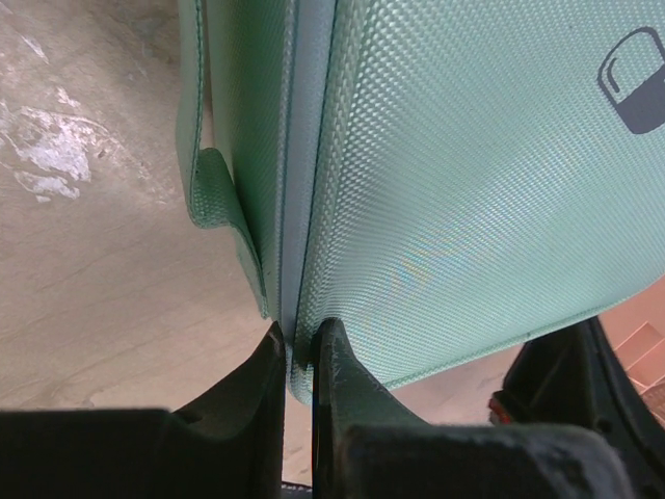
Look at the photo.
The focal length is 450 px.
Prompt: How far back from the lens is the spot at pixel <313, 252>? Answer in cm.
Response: roughly 11.4 centimetres

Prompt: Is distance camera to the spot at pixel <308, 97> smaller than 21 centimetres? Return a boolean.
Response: true

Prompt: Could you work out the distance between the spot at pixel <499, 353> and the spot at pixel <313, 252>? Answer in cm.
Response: roughly 44.8 centimetres

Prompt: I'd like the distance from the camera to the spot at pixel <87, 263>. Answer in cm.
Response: roughly 18.9 centimetres

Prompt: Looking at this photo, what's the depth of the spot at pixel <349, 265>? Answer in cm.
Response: roughly 12.3 centimetres

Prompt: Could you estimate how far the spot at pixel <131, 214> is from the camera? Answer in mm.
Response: roughly 182 millimetres

